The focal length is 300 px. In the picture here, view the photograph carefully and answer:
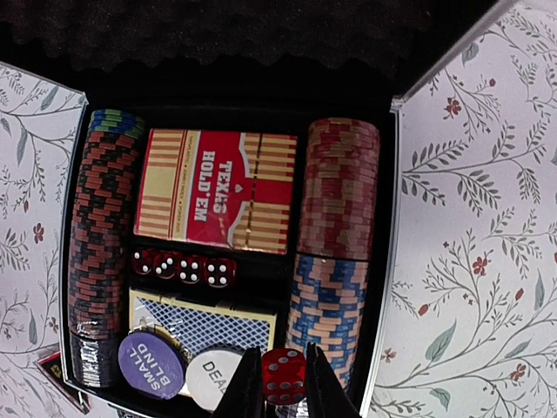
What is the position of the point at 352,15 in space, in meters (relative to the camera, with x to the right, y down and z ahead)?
(0.026, -0.070, 0.091)

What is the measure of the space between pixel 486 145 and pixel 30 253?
37.8 cm

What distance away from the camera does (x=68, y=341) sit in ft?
0.50

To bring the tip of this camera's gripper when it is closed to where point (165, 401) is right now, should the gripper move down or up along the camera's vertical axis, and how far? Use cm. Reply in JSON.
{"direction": "down", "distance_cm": 6.7}

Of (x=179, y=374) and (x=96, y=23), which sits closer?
(x=96, y=23)

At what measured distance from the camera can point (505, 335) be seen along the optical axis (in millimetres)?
162

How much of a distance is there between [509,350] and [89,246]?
0.972 feet

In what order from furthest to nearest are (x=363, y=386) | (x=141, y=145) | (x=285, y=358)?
(x=141, y=145)
(x=363, y=386)
(x=285, y=358)

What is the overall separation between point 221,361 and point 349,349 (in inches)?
2.74

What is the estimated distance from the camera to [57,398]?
0.593 ft

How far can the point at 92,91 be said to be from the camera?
0.508 ft

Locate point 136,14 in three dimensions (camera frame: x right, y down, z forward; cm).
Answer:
(-6.2, -8.3, 9.9)

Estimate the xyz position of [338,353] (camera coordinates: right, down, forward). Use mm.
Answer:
(28, 70, 130)

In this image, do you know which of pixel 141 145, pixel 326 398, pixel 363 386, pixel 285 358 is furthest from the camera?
pixel 141 145

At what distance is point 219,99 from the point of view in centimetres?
14.9

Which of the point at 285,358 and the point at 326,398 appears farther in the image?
the point at 285,358

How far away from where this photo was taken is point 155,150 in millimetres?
164

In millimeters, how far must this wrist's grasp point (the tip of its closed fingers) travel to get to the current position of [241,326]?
63

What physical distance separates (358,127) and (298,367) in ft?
0.36

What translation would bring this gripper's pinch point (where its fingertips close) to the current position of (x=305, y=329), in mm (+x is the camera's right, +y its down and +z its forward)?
(11, 6, 41)

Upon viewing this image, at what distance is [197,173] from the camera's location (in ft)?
0.53

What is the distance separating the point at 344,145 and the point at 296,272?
0.07 metres

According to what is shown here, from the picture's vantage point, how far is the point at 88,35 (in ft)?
0.36

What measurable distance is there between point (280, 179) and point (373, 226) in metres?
0.05

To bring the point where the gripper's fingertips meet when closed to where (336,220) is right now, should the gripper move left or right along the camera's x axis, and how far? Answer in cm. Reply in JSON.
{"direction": "right", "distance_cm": 2.5}

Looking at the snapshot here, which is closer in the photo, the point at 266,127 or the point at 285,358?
the point at 285,358

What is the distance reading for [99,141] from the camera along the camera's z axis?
148 mm
